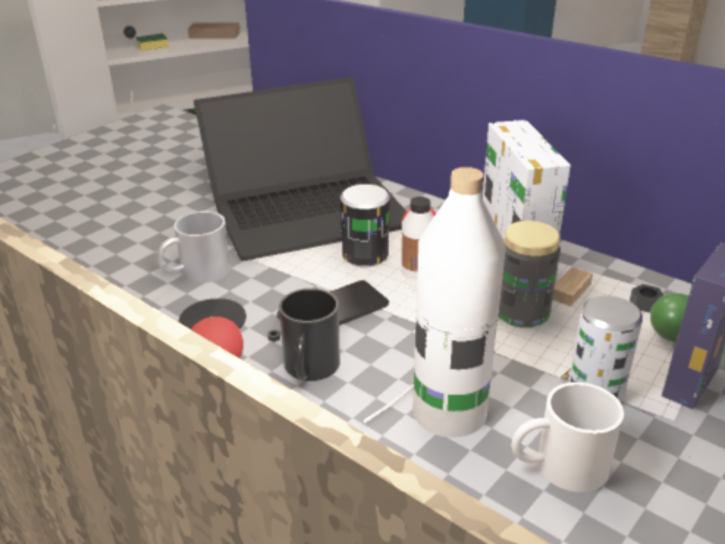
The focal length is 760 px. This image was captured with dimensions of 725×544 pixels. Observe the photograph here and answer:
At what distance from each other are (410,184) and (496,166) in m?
0.694

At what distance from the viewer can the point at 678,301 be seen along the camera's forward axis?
3.242 ft

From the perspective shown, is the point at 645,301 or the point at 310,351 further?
the point at 645,301

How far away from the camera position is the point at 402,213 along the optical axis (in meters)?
1.299

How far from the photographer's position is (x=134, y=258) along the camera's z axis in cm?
120.8

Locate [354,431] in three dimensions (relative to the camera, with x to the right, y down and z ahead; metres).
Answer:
(-0.005, 0.093, 0.440)

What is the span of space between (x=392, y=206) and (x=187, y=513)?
0.793 meters

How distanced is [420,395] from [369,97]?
1.068 m

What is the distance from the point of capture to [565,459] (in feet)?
2.593

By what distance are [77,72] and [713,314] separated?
1.932m

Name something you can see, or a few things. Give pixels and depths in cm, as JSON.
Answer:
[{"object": "mug", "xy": [570, 446], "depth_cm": 77.9}]

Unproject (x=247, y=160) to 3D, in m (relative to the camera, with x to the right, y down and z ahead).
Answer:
(-0.209, -0.202, 1.365)

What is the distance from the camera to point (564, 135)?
150.4cm

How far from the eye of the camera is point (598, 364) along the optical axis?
2.877ft

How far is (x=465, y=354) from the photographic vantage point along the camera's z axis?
2.653 ft

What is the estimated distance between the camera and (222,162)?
1351 mm
